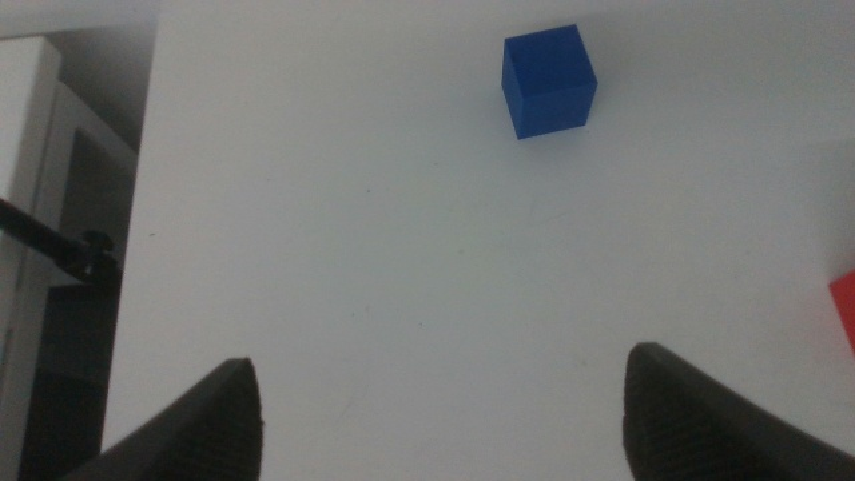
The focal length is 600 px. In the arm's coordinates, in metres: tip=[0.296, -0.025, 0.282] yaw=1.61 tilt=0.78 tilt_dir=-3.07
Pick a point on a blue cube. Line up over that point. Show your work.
Blue cube: pixel (548, 71)
Where the gripper would land: (458, 469)
Gap right in the image: about 0.072 m
Gap up in the image: about 0.242 m
Image right, in the arm's axes = (cos(yaw), sin(yaw)) = (cos(1.61), sin(1.61)) = (-0.039, 0.999)
Image up, in the arm's axes = (-sin(yaw), cos(yaw)) = (-0.999, -0.039)
Move = gap right * image right + gap up * image up = 0.072 * (-0.039, 0.999) + 0.242 * (-0.999, -0.039) = (-0.245, 0.062) m
Target = tip + move = (0.296, -0.025) + (-0.245, 0.062) = (0.051, 0.037) m
Length of the move = sqrt((-0.245)^2 + 0.062^2) = 0.253 m
Already lined up (within 0.02 m)? 0.253 >= 0.02, so no
